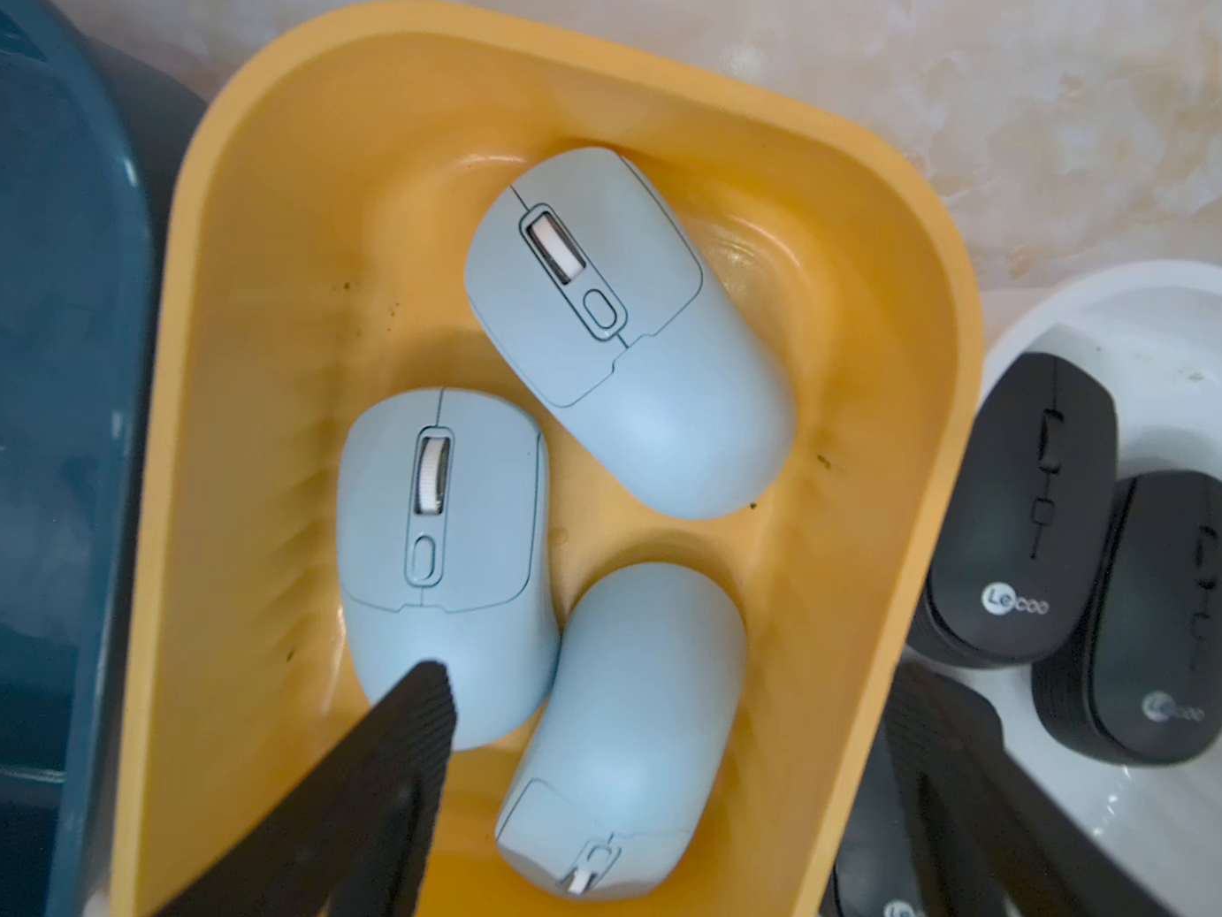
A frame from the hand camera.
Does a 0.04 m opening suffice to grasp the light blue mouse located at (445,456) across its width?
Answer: No
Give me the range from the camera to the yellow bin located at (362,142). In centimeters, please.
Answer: 15 cm, roughly.
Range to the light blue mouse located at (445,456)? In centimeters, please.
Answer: 16 cm.
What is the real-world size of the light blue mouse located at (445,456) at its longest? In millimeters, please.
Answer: Probably 97 mm.
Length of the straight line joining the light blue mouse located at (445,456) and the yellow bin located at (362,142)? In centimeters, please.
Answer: Estimated: 8 cm.
